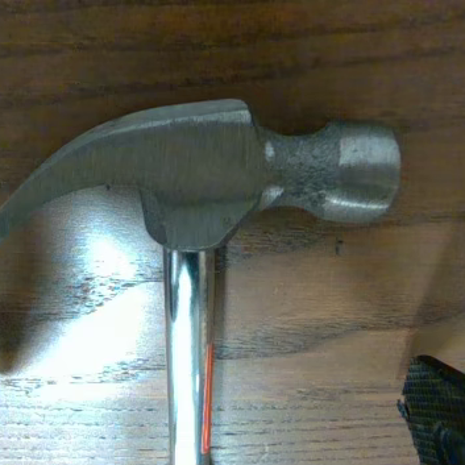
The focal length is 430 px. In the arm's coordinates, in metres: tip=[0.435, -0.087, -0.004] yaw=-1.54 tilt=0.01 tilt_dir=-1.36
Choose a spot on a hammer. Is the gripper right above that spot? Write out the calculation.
Hammer: at (215, 169)
Spot straight below the gripper: (194, 382)
Offset right in the image ≈ 0.003 m
Offset up in the image ≈ 0.054 m
Image right, in the arm's axes = (cos(yaw), sin(yaw)) = (cos(-1.54), sin(-1.54)) = (0.031, -1.000)
Image up, in the arm's axes = (-sin(yaw), cos(yaw)) = (1.000, 0.031)
Move = offset right × image right + offset up × image up = 0.003 × (0.031, -1.000) + 0.054 × (1.000, 0.031) = (0.054, -0.001) m
Goal = tip + move = (0.435, -0.087) + (0.054, -0.001) = (0.489, -0.088) m
Length of the move = √(0.054² + (-0.001)²) = 0.054 m
Lined up (within 0.02 m)? 0.054 ≥ 0.02, so no
